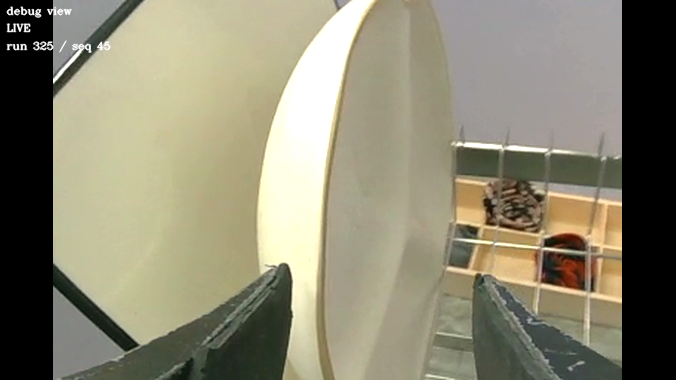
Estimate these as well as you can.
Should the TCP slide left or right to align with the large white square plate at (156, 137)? left
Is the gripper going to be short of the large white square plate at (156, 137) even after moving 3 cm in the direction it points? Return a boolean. true
